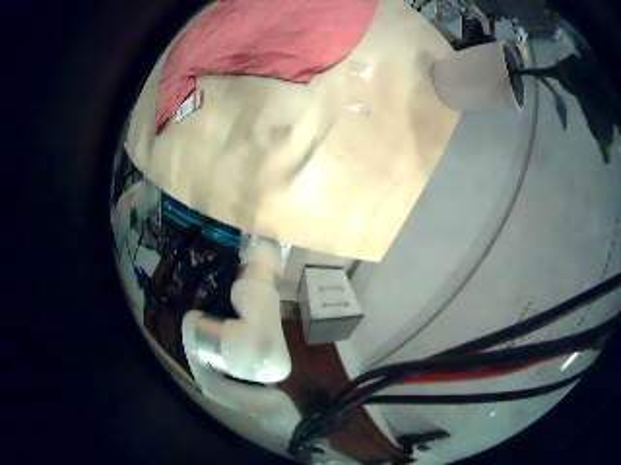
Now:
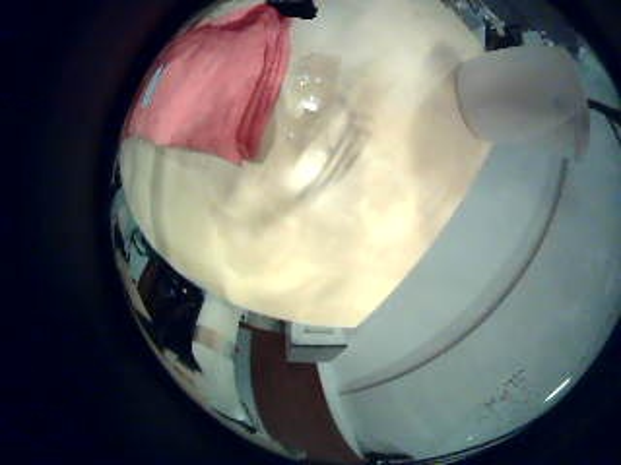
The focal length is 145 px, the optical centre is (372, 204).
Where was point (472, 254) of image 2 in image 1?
[463, 208]
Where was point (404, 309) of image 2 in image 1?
[412, 266]
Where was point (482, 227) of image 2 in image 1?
[468, 185]
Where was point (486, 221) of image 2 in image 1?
[471, 180]
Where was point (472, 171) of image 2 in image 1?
[449, 130]
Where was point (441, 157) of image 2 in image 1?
[427, 120]
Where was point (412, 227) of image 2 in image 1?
[414, 164]
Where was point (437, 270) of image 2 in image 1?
[436, 226]
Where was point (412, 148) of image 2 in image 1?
[410, 113]
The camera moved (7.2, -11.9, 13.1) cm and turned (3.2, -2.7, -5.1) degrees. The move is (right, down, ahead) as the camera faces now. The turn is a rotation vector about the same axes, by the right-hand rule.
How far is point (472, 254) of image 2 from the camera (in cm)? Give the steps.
Match in image 1: (463, 208)
Lens distortion: too large to triangulate
Estimated depth ≈ 54.0 cm
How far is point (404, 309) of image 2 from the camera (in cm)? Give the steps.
Match in image 1: (412, 266)
Lens distortion: too large to triangulate
Estimated depth ≈ 66.7 cm
